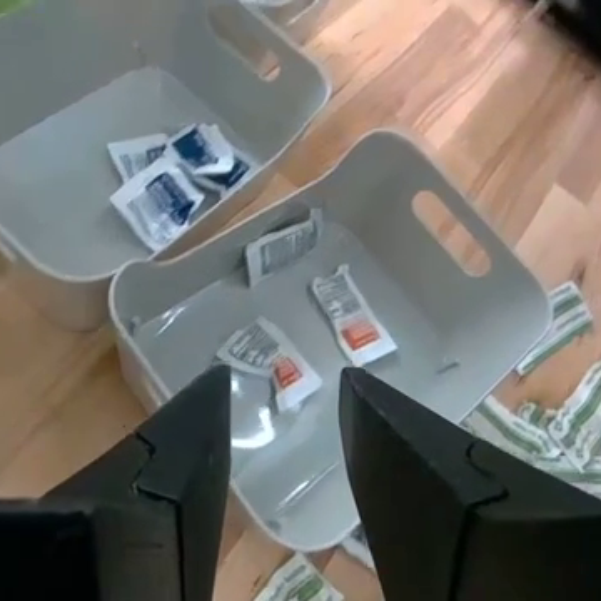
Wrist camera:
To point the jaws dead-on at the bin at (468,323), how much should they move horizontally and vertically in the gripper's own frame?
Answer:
right: 12.6 centimetres, then down: 6.4 centimetres
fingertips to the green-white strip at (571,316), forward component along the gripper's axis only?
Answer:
25.9 centimetres
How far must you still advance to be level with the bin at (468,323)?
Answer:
19.9 centimetres
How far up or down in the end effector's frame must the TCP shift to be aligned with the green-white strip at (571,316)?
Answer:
down: 8.2 centimetres
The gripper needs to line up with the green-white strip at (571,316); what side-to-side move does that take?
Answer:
right: 22.7 centimetres
